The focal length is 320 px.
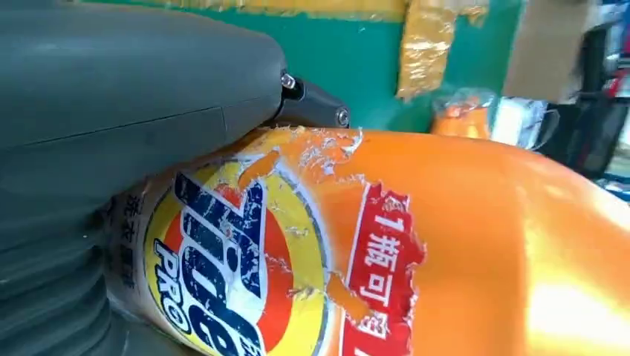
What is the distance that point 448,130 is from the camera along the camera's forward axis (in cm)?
53.4

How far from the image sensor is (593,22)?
0.662m

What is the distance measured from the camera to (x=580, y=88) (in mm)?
715

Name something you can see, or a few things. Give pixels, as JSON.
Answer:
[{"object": "bottle", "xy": [446, 253]}]

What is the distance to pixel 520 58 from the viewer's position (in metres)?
0.733

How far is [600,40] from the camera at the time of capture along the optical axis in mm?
653

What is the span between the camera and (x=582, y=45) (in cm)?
67.8

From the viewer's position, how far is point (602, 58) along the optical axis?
2.180 ft
